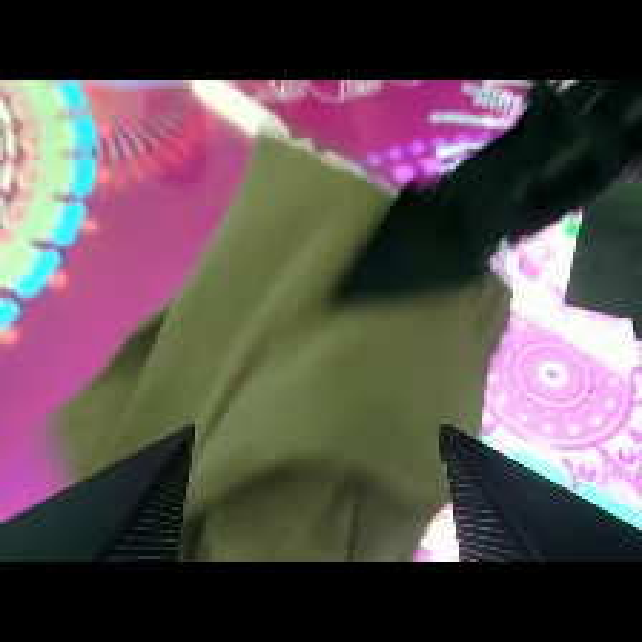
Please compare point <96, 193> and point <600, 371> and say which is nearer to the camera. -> point <600, 371>
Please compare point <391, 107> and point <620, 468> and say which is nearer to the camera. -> point <620, 468>
